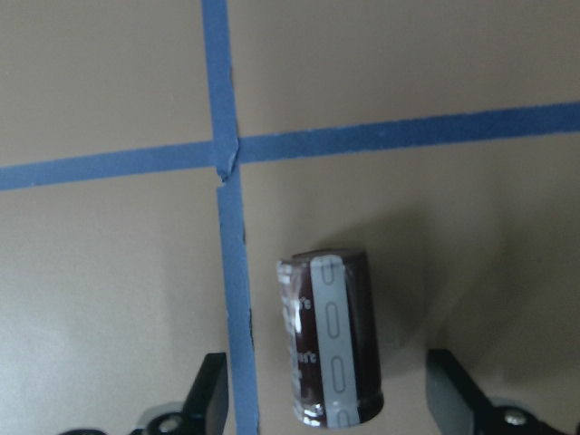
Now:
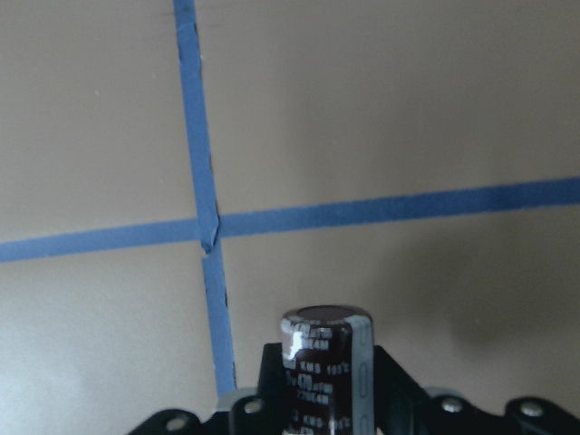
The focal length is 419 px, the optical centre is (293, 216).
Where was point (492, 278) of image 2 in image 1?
[560, 211]
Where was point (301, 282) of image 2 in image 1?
[333, 215]
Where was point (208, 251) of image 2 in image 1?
[225, 179]
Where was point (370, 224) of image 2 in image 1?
[418, 147]
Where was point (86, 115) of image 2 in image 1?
[86, 21]
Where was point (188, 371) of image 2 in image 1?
[196, 319]
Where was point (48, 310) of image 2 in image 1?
[32, 248]
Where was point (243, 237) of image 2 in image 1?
[266, 163]
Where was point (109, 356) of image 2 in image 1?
[102, 302]
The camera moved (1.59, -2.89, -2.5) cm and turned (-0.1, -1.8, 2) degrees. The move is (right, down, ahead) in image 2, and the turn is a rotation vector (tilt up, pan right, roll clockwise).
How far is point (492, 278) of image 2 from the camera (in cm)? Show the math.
Match in image 1: (560, 211)
Lens distortion: small
With the camera's turn undone = (560, 211) rotated by (0.1, 1.8, -2) degrees = (579, 200)
Disparity in x = 579 − 492 = 87 px
Pixels from centre = 579 − 293 = 286 px
Depth = (focal length × move right − pixels from centre × move ahead) ÷ disparity = (419 × 1.59 − 286 × (-2.5)) ÷ 87 = (666.21 − (-715)) ÷ 87 = 1381.21 ÷ 87 = 15.9 cm
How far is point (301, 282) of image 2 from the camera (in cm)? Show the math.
Match in image 1: (333, 215)
Lens distortion: small
With the camera's turn undone = (333, 215) rotated by (0.1, 1.8, -2) degrees = (346, 213)
Disparity in y = 213 − 282 = -69 px
Pixels from centre = 213 − 216 = -3 px
Depth = (focal length × move down − pixels from centre × move ahead) ÷ disparity = (419 × (-2.89) − (-3) × (-2.5)) ÷ (-69) = (-1210.91 − 7.5) ÷ (-69) = -1218.41 ÷ (-69) = 17.7 cm
